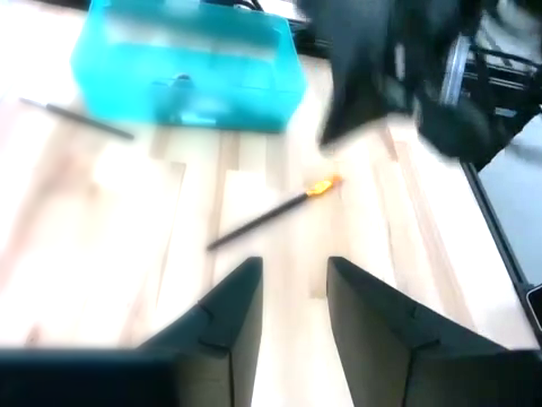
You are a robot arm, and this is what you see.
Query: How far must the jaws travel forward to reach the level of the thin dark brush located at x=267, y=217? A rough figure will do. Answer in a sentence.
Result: It's 0.26 m.
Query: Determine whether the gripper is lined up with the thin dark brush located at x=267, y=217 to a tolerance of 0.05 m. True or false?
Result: false
